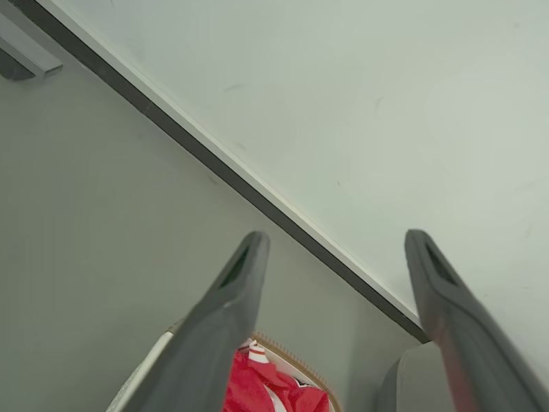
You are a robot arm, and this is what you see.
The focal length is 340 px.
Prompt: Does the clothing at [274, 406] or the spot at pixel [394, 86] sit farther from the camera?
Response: The spot at pixel [394, 86], I'd say.

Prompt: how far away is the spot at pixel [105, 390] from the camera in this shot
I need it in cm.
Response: That's 45.8 centimeters.

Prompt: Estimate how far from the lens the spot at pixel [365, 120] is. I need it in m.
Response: The spot at pixel [365, 120] sits about 0.628 meters away.

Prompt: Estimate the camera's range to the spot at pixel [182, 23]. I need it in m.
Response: The depth is 0.634 meters.

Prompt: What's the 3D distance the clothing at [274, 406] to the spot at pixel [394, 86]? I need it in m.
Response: It comes to 0.531 meters.

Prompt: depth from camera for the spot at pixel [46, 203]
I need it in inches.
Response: 21.6 inches, roughly.

